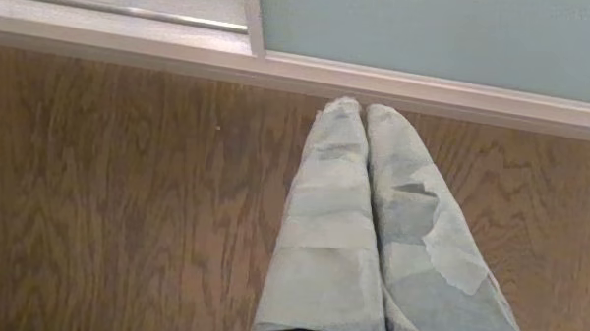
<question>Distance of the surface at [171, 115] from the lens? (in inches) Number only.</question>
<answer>25.8</answer>
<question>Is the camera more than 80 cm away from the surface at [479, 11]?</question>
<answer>nope</answer>
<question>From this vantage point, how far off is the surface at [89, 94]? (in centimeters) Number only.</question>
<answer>65.4</answer>
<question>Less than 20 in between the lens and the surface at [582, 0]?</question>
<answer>yep</answer>
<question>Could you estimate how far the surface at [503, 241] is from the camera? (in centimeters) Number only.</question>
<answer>65.5</answer>
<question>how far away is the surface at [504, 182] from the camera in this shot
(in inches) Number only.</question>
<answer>26.1</answer>
